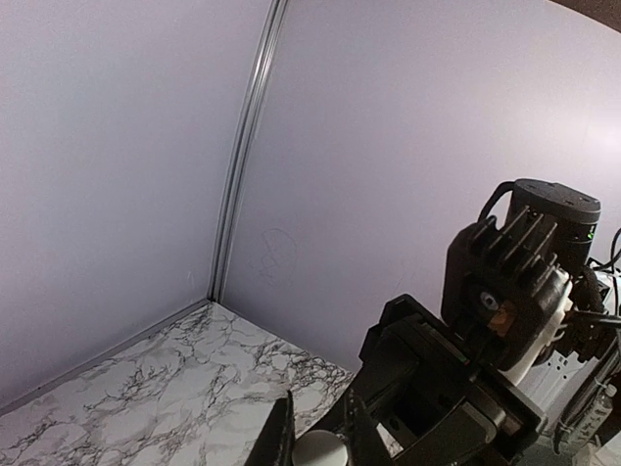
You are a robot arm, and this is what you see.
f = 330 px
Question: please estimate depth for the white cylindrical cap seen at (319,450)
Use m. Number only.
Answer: 0.068

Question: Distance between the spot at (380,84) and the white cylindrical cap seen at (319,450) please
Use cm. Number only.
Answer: 68.7

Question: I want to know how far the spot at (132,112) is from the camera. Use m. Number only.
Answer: 0.486

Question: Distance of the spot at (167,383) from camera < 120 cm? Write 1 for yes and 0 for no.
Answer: 1

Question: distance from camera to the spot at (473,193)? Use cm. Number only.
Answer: 59.8

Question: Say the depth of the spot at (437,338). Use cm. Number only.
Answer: 14.2

